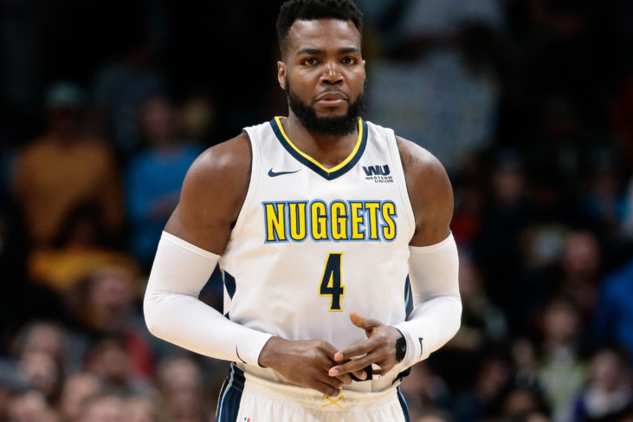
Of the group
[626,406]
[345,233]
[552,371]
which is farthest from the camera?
[552,371]

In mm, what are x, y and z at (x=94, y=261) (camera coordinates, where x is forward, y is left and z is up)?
(21691, 1855, -420)

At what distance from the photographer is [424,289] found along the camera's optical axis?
974 centimetres

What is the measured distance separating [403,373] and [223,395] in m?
0.66

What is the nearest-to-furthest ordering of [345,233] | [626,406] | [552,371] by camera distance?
[345,233] → [626,406] → [552,371]

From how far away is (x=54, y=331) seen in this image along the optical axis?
747 inches

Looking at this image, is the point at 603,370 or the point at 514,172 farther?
the point at 514,172

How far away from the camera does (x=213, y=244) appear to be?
9.06m

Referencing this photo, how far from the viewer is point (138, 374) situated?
19.6 m

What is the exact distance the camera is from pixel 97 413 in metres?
16.5

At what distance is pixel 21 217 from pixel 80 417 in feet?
16.4

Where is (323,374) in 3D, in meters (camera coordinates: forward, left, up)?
(8.52, -0.02, -0.54)

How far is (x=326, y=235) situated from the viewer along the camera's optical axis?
29.2ft

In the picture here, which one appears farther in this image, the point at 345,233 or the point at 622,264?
the point at 622,264

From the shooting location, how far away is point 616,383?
1838cm

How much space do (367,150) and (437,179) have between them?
0.27 meters

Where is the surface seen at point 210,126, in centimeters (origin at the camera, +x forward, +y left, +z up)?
(2336, 95, 76)

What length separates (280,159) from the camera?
9141 millimetres

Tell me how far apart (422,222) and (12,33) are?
15.3m

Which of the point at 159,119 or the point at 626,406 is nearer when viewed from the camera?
the point at 626,406

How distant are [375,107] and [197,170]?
14.6 m

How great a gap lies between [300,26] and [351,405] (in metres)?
1.34

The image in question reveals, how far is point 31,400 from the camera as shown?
16877 mm
